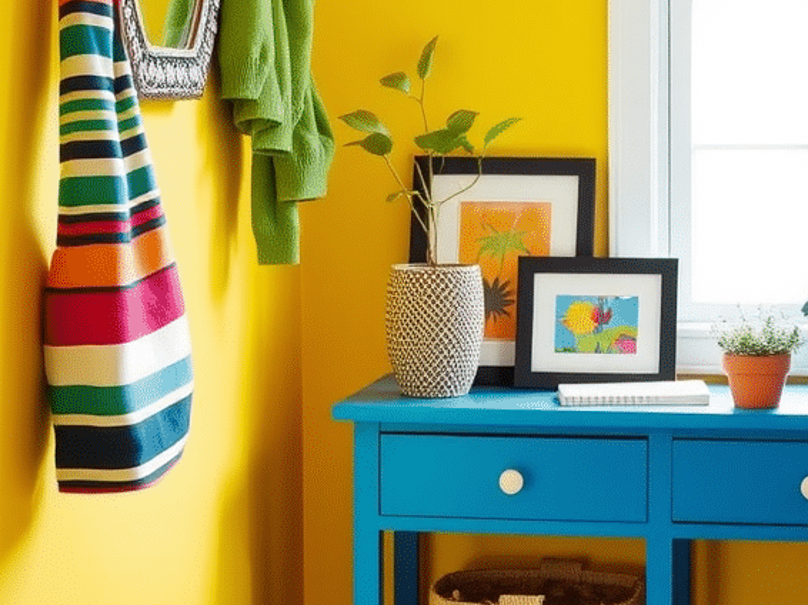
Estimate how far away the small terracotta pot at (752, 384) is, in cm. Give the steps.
Endpoints: (722, 365), (790, 365)
True span ≈ 10.7 cm
Apparent span = 790 - 722 = 68 px
Focal length ≈ 1990 px
Distance = focal length × true span / apparent span = 1990 × 10.7 / 68 = 313.1 cm
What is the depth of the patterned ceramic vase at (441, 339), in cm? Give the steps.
Endpoints: (434, 263), (434, 398)
True span ≈ 21.7 cm
Apparent span = 398 - 263 = 135 px
Distance = focal length × true span / apparent span = 1990 × 21.7 / 135 = 319.9 cm
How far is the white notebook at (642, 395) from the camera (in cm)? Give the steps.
Endpoints: (557, 393), (710, 393)
True span ≈ 24.3 cm
Apparent span = 710 - 557 = 153 px
Distance = focal length × true span / apparent span = 1990 × 24.3 / 153 = 316.1 cm
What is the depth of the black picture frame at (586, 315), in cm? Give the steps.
Endpoints: (516, 325), (675, 324)
True span ≈ 27.1 cm
Apparent span = √((675 - 516)² + (325 - 324)²) = 159 px
Distance = focal length × true span / apparent span = 1990 × 27.1 / 159 = 339.2 cm
